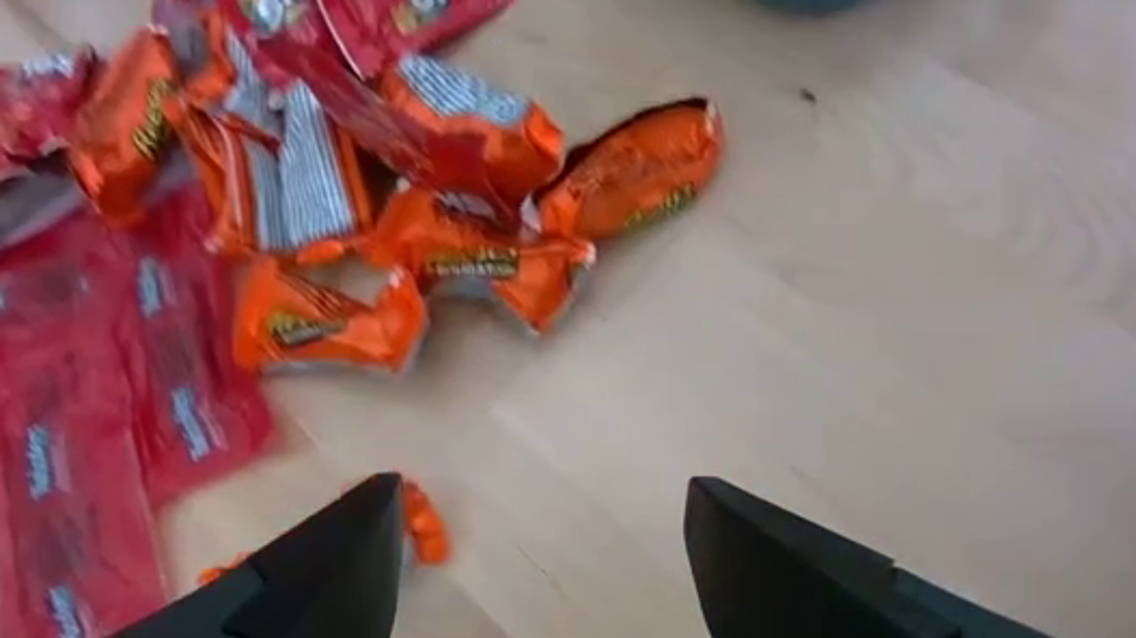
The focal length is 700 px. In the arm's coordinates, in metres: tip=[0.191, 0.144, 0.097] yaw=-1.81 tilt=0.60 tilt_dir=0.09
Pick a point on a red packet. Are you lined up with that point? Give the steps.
Red packet: at (74, 535)
Spot straight below the gripper: (593, 506)
Offset right in the picture ~ -0.173 m
Offset up in the picture ~ -0.011 m
Picture right, in the arm's axes = (cos(yaw), sin(yaw)) = (cos(-1.81), sin(-1.81)) = (-0.237, -0.972)
Picture up, in the arm's axes = (-sin(yaw), cos(yaw)) = (0.972, -0.237)
Move = offset right * picture right + offset up * picture up = -0.173 * (-0.237, -0.972) + (-0.011) * (0.972, -0.237) = (0.030, 0.171) m
Goal = tip + move = (0.191, 0.144) + (0.030, 0.171) = (0.221, 0.315) m
Length of the move = sqrt(0.030**2 + 0.171**2) = 0.174 m
Lined up (within 0.02 m)? 0.174 >= 0.02, so no
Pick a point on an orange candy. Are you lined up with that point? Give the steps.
Orange candy: at (634, 175)
Spot straight below the gripper: (593, 506)
Offset right in the picture ~ 0.017 m
Offset up in the picture ~ 0.101 m
Picture right, in the arm's axes = (cos(yaw), sin(yaw)) = (cos(-1.81), sin(-1.81)) = (-0.237, -0.972)
Picture up, in the arm's axes = (-sin(yaw), cos(yaw)) = (0.972, -0.237)
Move = offset right * picture right + offset up * picture up = 0.017 * (-0.237, -0.972) + 0.101 * (0.972, -0.237) = (0.094, -0.040) m
Goal = tip + move = (0.191, 0.144) + (0.094, -0.040) = (0.285, 0.104) m
Length of the move = sqrt(0.094**2 + (-0.040)**2) = 0.102 m
Lined up (within 0.02 m)? 0.102 >= 0.02, so no
